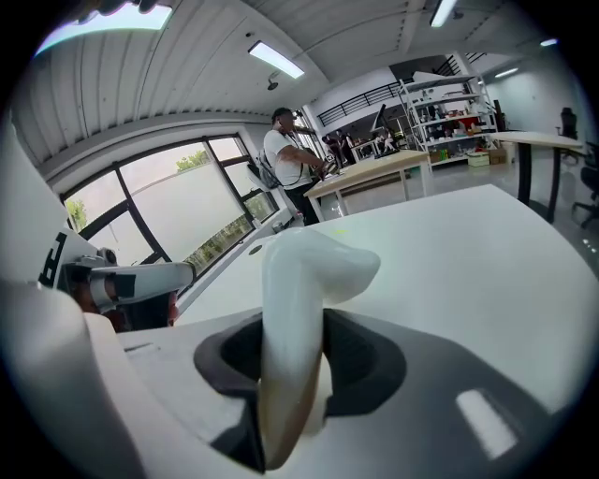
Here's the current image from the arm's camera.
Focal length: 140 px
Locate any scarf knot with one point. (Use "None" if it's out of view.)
None
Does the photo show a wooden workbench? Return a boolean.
true
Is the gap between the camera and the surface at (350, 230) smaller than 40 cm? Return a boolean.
true
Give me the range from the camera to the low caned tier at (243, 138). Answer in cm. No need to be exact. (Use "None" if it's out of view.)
None
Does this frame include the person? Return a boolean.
true
